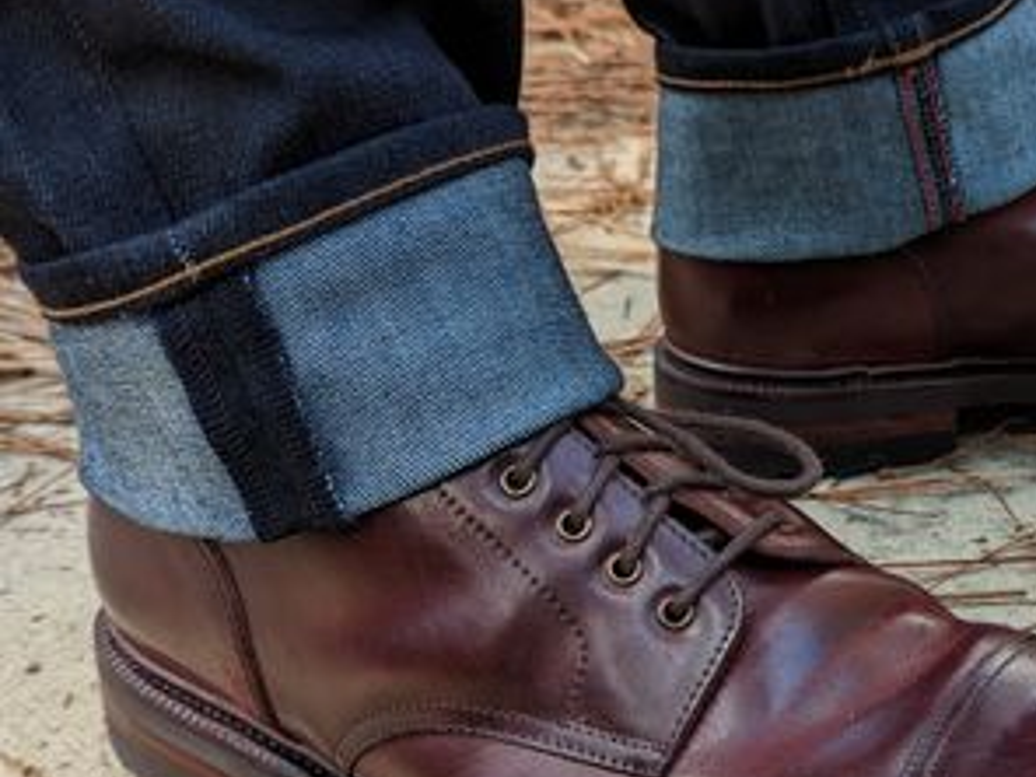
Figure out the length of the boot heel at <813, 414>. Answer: 9.4 centimetres.
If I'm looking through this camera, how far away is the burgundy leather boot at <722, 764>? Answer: 63.7 centimetres.
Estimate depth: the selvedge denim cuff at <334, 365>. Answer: 64.0 centimetres.
